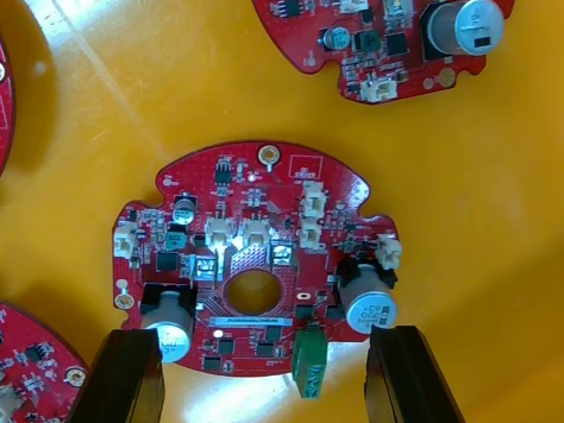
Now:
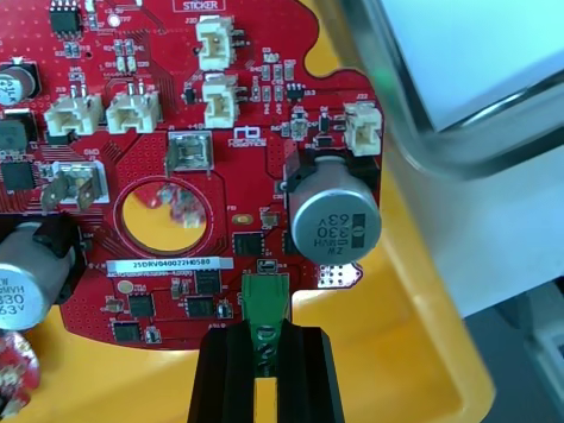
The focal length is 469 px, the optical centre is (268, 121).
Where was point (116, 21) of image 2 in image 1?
moved
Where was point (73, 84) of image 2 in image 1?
moved
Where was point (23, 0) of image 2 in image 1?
moved
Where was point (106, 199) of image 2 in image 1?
moved
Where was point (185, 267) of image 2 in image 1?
moved
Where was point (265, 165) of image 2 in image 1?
moved
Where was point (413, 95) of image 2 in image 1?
out of view
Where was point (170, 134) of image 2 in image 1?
moved
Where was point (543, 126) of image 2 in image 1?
out of view
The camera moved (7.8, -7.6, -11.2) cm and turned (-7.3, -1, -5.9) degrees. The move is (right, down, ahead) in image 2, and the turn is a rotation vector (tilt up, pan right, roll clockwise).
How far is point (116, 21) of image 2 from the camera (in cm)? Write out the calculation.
Match in image 1: it moved, so can't triangulate
Estimated depth ≈ 9.5 cm
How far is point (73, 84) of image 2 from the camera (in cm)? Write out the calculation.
Match in image 1: it moved, so can't triangulate
Estimated depth ≈ 9.9 cm
